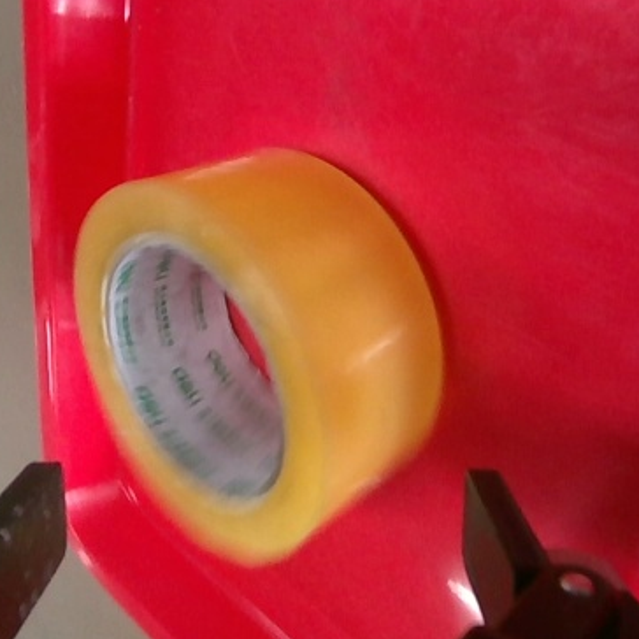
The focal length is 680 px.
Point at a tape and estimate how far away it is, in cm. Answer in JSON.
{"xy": [250, 453], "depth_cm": 21.8}
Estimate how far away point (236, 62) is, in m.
0.218
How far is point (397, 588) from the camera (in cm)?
23.6
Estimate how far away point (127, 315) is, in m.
0.224
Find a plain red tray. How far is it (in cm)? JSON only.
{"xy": [578, 35], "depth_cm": 15.0}
